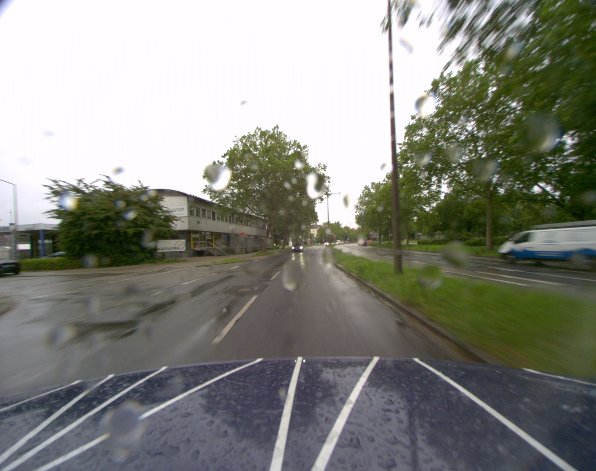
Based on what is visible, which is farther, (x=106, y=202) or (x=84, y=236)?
(x=106, y=202)

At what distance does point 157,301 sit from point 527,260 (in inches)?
694

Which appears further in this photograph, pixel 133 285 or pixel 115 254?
pixel 115 254

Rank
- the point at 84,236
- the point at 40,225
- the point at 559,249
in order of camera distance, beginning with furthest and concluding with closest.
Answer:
the point at 40,225
the point at 84,236
the point at 559,249

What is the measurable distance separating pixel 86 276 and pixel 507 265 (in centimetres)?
2712

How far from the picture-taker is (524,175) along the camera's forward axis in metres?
16.9

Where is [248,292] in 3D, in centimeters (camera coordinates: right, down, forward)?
(-170, 197, 772)

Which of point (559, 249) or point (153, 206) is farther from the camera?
point (153, 206)

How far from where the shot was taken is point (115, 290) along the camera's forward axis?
29.2ft

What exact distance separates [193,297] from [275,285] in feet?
9.55

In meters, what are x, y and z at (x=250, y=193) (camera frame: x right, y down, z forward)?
(-5.70, -5.02, 27.48)

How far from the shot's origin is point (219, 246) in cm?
4107

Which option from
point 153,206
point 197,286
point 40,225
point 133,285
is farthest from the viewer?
point 40,225

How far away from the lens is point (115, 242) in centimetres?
2049

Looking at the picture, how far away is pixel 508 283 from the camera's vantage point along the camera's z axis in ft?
25.5

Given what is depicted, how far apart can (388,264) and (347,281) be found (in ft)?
11.4

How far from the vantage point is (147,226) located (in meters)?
21.7

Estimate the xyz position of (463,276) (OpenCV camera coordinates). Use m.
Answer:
(7.10, 1.77, 9.54)

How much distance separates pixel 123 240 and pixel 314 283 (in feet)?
65.6

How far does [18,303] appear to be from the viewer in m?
7.19

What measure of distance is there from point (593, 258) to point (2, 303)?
22117 mm

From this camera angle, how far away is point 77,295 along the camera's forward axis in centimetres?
812

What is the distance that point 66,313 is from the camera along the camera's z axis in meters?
5.83
